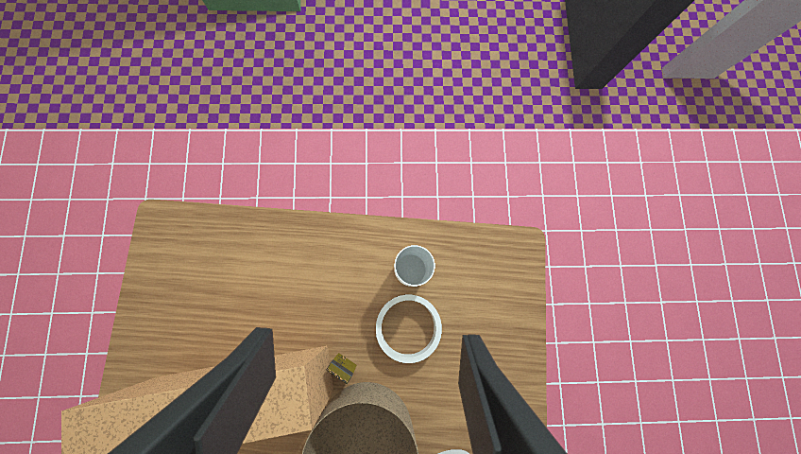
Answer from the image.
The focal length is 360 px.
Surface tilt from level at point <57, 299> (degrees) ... 0
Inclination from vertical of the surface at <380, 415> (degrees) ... 90
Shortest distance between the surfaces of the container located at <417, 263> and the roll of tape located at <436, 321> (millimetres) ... 12
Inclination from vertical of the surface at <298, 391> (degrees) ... 90
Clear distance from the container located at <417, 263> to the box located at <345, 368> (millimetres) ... 128
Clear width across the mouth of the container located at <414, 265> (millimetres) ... 48
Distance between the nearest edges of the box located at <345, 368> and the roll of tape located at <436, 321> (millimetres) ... 43
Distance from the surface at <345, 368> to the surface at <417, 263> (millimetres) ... 175
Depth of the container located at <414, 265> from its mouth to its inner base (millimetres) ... 80
